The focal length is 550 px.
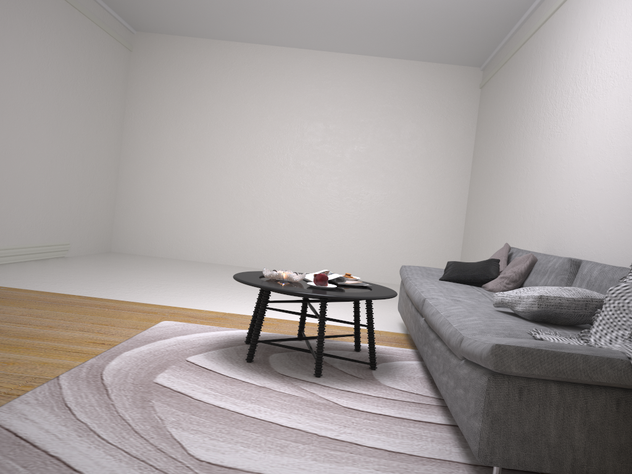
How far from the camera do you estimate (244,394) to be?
7.84 ft

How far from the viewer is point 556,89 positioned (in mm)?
4701

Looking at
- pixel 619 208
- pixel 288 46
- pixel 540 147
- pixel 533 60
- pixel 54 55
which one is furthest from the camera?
pixel 288 46

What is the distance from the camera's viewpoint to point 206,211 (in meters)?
7.95

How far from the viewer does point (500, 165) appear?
20.6 ft

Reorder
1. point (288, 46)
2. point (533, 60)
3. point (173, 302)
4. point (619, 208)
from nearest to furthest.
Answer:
1. point (619, 208)
2. point (173, 302)
3. point (533, 60)
4. point (288, 46)

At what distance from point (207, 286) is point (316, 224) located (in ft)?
8.63

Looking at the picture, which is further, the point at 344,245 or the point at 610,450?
the point at 344,245

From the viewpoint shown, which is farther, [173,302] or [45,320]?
[173,302]

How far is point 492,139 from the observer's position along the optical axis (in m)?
6.80

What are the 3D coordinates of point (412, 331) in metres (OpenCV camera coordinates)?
(0.48, 0.60, 3.50)

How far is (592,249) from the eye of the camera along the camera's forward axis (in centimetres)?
366

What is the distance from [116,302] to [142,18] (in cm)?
475

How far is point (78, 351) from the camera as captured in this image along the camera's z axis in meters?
2.79

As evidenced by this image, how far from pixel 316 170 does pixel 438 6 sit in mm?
2892

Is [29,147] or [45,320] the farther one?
[29,147]

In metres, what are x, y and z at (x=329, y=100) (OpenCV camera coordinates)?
(-0.12, -1.97, 7.87)

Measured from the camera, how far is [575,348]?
5.52ft

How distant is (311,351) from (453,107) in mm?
5725

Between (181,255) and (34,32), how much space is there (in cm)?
345

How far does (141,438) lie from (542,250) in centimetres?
368

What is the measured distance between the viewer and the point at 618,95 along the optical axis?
3.54 meters

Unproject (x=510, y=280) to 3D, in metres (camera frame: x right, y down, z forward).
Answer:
(1.17, 0.29, 3.72)
